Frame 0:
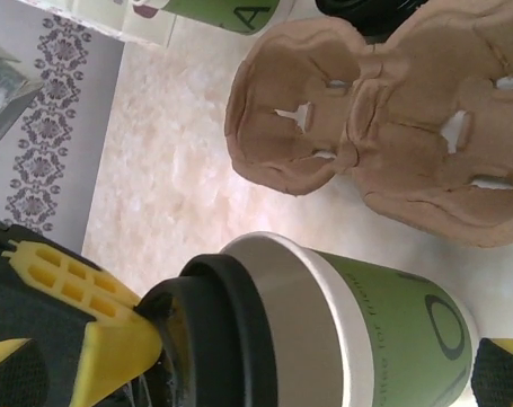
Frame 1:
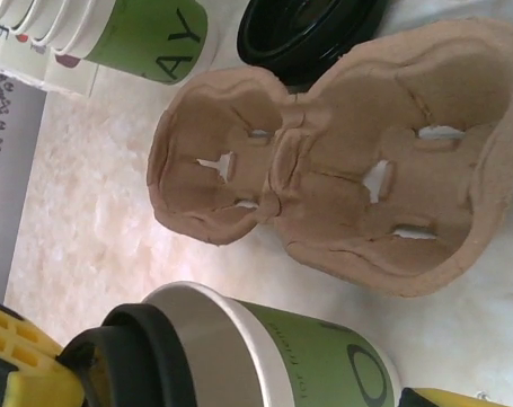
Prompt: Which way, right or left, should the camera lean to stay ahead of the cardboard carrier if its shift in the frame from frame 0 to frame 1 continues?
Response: Left.

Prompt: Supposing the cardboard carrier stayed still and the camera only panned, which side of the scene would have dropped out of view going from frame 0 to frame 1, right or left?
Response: Left.

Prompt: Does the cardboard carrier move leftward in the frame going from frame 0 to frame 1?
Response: Yes.

